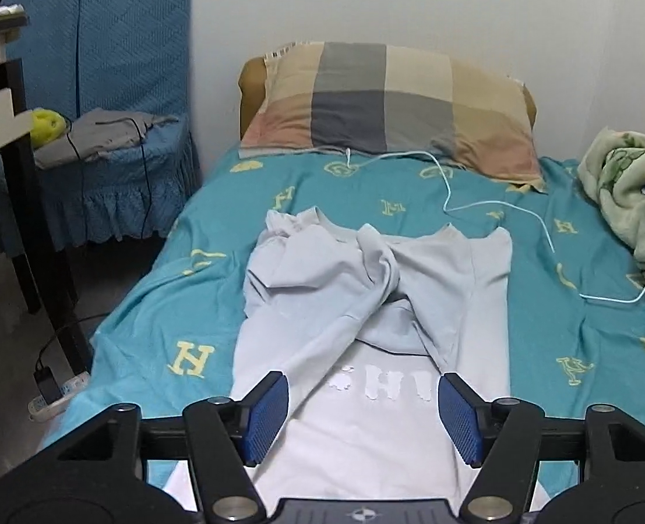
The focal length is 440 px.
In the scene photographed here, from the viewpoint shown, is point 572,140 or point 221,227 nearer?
point 221,227

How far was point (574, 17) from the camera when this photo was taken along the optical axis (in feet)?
3.43

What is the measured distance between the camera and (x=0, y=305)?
1057 millimetres

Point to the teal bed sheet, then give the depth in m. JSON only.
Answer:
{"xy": [582, 338], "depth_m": 0.455}

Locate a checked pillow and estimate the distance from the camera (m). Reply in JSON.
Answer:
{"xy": [390, 105], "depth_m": 0.981}

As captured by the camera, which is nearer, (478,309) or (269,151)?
(478,309)

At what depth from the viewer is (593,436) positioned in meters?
0.07

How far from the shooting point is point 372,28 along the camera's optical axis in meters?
1.12

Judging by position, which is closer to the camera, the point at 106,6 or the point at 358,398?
the point at 358,398

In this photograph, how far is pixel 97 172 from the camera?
0.89 metres

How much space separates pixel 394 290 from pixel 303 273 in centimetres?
10.0

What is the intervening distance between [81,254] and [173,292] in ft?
3.06

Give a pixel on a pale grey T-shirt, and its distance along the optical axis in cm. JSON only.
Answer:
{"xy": [384, 315], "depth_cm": 44.6}

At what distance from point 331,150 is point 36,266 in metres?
0.68

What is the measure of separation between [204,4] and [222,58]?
0.19 metres

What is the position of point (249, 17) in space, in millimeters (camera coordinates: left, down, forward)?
(230, -720, 1124)

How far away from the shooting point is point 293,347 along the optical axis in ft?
1.36

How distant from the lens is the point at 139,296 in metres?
0.51

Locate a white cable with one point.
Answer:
(507, 204)

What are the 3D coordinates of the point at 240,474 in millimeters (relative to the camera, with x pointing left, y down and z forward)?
(15, 37, 69)

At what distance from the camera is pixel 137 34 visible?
1.08 meters
